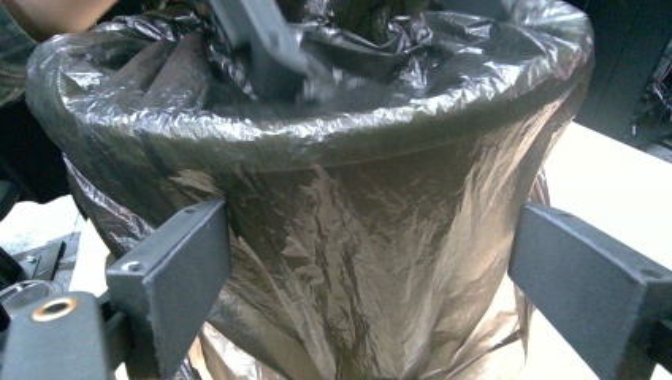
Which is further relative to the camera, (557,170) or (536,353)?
(557,170)

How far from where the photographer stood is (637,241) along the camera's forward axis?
11.32 inches

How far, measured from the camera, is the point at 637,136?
1398 millimetres

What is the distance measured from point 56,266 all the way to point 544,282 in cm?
161.3

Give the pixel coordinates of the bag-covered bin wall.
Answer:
(381, 197)

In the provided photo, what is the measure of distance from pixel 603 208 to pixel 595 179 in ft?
0.155

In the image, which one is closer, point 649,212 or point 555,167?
point 649,212

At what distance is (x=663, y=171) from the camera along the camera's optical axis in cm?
35.7

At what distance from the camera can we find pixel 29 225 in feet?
4.817

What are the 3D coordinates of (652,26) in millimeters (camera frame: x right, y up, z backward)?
(1046, 543, -1137)

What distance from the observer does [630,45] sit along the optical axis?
1.196 metres

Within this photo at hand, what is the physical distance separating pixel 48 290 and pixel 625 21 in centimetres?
212.5

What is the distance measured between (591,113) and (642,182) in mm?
1309

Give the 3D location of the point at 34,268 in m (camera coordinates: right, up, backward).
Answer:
(-1.104, -0.287, -1.252)

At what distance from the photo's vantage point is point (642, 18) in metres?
1.140

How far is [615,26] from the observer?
3.914ft

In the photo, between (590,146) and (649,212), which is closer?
(649,212)

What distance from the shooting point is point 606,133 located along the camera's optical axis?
1.392 m
